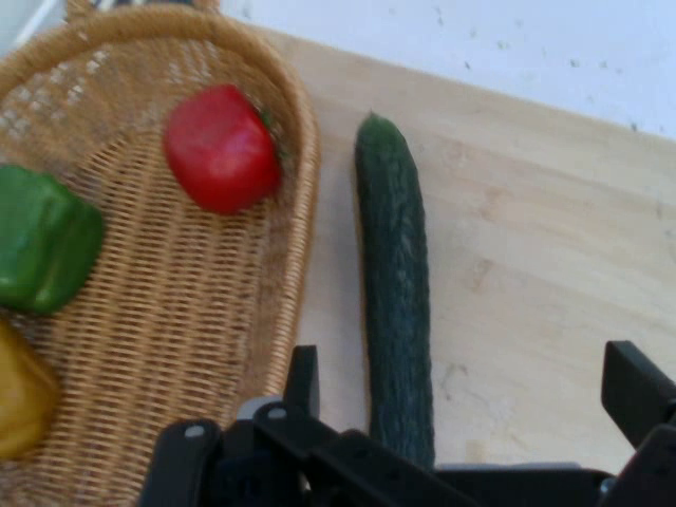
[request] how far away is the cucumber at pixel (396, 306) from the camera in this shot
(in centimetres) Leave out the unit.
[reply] 34.6
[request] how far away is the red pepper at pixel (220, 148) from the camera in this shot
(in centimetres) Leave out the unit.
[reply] 37.0
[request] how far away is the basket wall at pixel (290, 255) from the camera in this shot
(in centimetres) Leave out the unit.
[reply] 32.7
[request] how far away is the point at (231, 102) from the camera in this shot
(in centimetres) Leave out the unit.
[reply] 37.8
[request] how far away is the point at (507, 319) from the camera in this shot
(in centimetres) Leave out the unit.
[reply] 38.0
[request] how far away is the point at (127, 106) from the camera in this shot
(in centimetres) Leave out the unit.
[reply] 46.4
